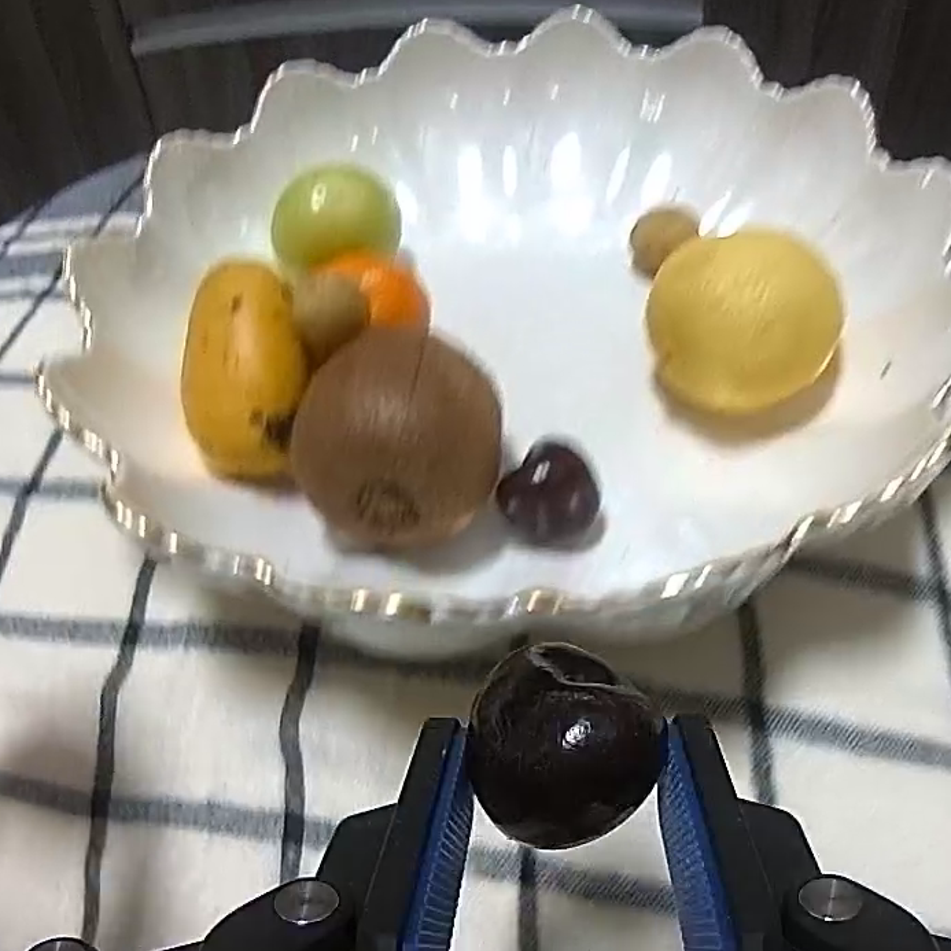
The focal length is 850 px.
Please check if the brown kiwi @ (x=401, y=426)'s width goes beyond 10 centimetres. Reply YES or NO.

NO

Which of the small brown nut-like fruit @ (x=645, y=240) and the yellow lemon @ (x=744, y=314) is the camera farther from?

Looks like the small brown nut-like fruit.

